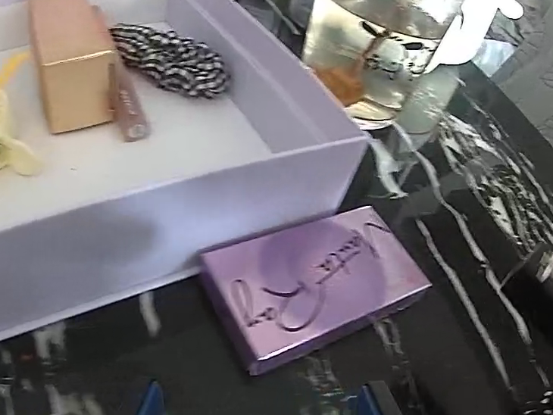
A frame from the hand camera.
Horizontal move in the image needed to bring the purple box at x=292, y=290 to the black polka-dot scrunchie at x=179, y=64: left.
In image terms, the vertical direction the purple box at x=292, y=290 must move to reach the black polka-dot scrunchie is up.
